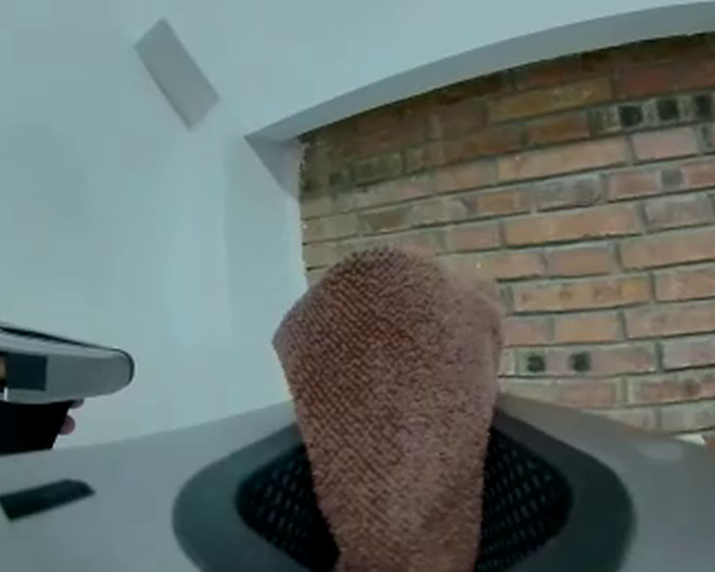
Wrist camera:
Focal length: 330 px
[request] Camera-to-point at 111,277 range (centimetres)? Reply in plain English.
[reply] Depth: 62.4 centimetres.
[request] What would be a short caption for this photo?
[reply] Fuzzy brown cloth seen up close
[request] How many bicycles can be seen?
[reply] None
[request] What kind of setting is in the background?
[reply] There is a pale, plain surface on the left and an exposed brick wall on the right.
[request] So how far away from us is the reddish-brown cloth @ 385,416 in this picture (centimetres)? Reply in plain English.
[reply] Depth: 6.8 centimetres.
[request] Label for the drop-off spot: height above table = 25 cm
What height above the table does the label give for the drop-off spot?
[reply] 25 cm
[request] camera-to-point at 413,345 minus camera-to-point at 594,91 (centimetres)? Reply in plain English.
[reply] Close to -36.7 centimetres.
